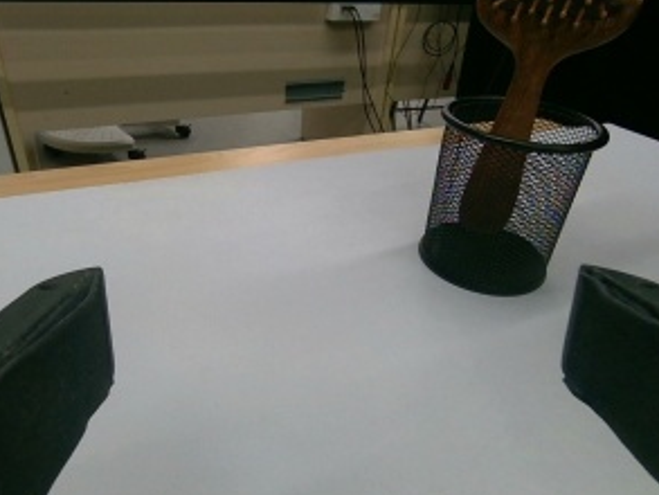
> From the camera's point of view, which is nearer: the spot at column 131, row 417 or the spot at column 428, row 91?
The spot at column 131, row 417, by the look of it.
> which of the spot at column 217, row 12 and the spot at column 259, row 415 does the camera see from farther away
The spot at column 217, row 12.
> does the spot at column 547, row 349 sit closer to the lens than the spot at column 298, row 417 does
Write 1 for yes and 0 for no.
0
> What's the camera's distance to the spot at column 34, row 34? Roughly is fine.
That's 1116 mm.
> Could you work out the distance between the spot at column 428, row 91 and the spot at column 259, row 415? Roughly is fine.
1717 mm or so.
